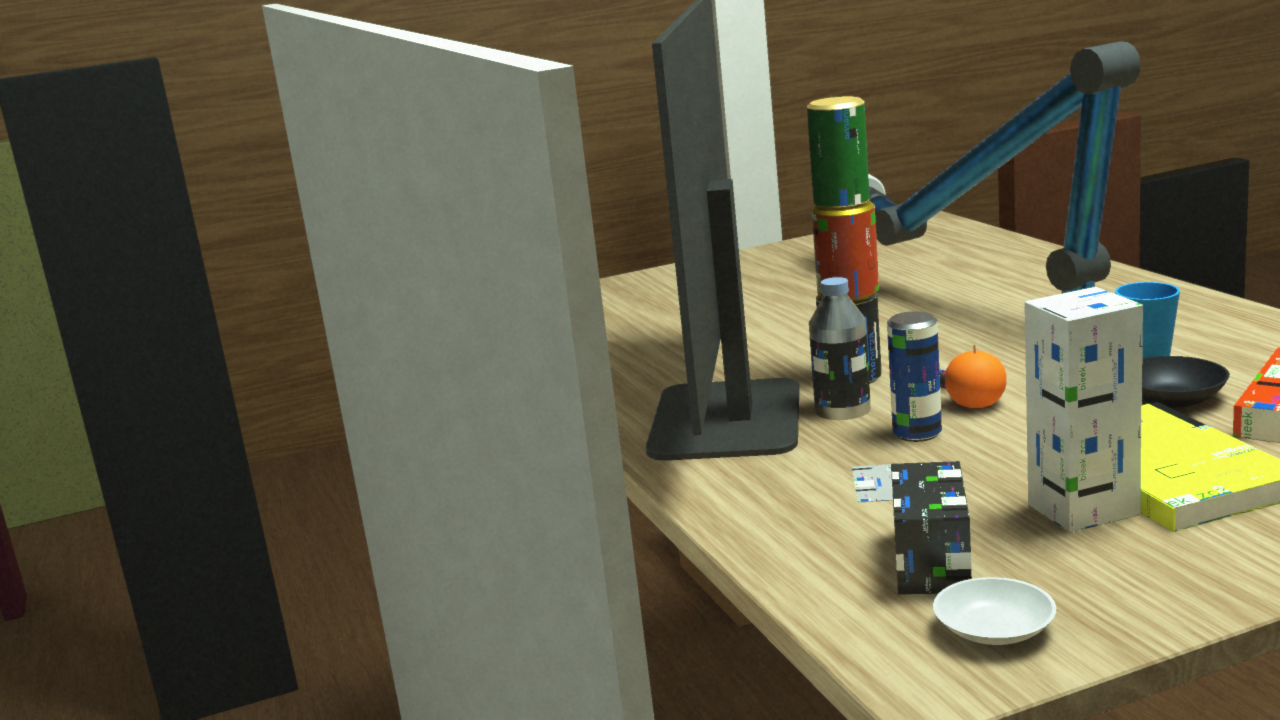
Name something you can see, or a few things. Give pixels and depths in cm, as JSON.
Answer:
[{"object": "bowl", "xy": [1181, 380], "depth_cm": 150.4}, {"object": "bottle", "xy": [839, 355], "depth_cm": 150.0}]

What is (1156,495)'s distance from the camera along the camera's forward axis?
121.0cm

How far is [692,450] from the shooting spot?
1.464 m

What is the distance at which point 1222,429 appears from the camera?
1.387 m

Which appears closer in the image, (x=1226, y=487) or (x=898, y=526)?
(x=898, y=526)

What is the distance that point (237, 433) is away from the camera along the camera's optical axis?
104.86 inches

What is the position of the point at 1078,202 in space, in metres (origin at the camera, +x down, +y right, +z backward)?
(-0.191, 0.533, -1.620)

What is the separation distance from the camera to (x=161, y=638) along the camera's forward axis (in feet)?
8.919

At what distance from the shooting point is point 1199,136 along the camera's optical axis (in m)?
4.844

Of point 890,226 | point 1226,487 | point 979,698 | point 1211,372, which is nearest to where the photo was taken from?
point 979,698

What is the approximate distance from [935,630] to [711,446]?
43.8cm

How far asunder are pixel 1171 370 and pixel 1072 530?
0.396 meters

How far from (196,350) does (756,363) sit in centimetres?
132.4

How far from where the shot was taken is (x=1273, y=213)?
5.036m

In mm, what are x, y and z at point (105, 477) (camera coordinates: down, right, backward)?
(229, -1040, -2593)

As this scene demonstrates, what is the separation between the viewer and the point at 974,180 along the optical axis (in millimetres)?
1761

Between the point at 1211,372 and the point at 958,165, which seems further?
the point at 958,165

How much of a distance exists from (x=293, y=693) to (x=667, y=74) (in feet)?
6.836
